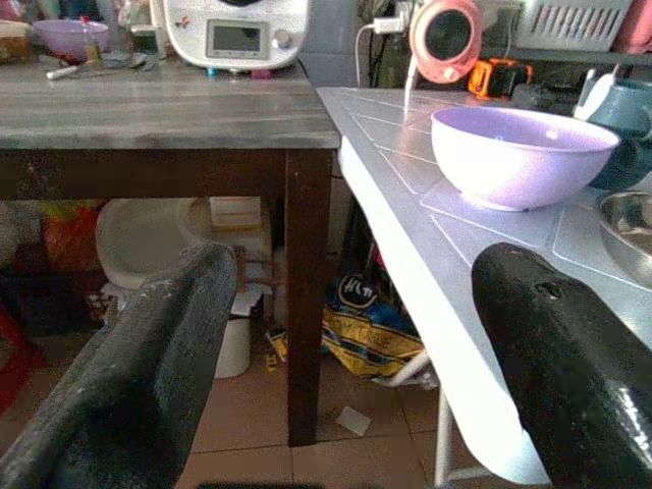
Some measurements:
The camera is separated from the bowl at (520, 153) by 0.274m.
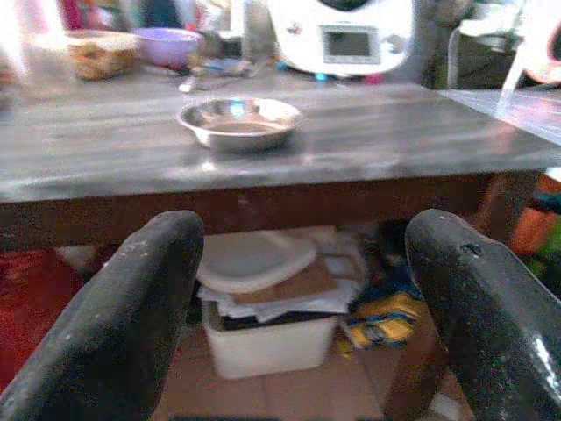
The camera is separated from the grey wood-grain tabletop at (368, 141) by 0.411m.
